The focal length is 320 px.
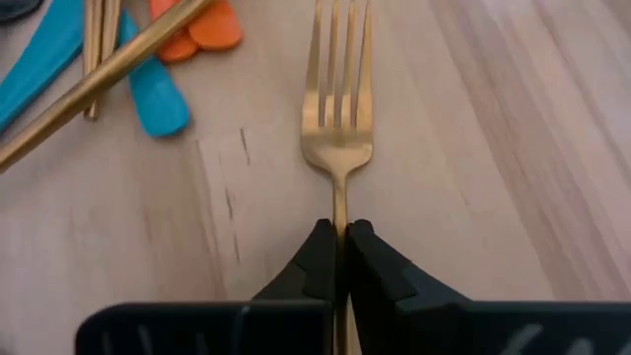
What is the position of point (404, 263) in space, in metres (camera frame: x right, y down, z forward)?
(0.021, 0.020, 0.075)

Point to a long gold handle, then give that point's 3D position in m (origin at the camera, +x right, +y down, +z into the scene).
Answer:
(90, 83), at (-0.076, -0.033, 0.107)

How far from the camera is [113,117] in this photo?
0.114 metres

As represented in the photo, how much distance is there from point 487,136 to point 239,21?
4.15 inches

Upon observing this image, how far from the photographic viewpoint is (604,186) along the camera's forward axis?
12.0cm

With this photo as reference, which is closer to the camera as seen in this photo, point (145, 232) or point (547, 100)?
point (145, 232)

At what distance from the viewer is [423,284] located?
6.5cm

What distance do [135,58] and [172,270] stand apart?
0.074 meters

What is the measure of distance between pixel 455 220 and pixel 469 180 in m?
0.016

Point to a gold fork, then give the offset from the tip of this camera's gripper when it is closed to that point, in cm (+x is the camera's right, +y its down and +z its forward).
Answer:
(338, 148), offset (-0.2, -3.0, 0.5)

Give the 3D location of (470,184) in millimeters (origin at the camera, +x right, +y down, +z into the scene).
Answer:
(57, 2, 116)

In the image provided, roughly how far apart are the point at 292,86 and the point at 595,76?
0.409 ft

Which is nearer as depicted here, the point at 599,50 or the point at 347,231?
the point at 347,231

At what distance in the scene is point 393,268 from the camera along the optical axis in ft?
0.236

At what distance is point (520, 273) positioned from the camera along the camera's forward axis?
11.1cm

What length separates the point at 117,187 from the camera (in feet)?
0.358

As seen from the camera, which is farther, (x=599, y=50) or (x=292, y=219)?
(x=599, y=50)

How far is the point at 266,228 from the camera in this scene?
0.107 m

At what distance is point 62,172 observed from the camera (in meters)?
0.109
